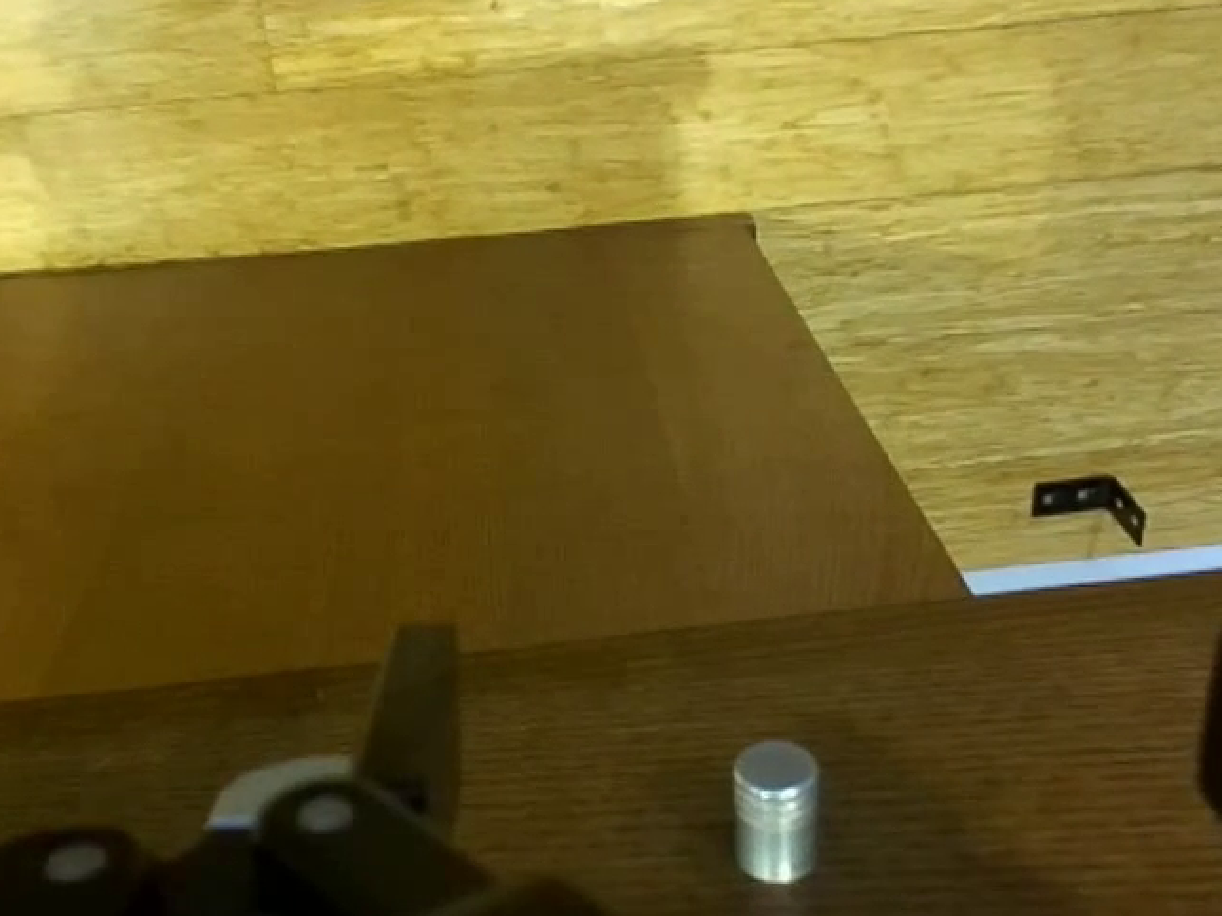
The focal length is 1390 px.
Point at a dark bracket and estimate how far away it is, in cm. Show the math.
Location: (1093, 493)
Edge pixels: (1037, 485), (1146, 517)
Apparent size = √((1146 - 1037)² + (517 - 485)²) = 114 px
Actual size ≈ 12.2 cm
Depth = focal length · actual size / apparent size = 1390 · 12.2 / 114 = 148.8 cm
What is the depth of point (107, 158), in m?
1.186
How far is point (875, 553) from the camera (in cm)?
72.4
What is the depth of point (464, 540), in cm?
75.9
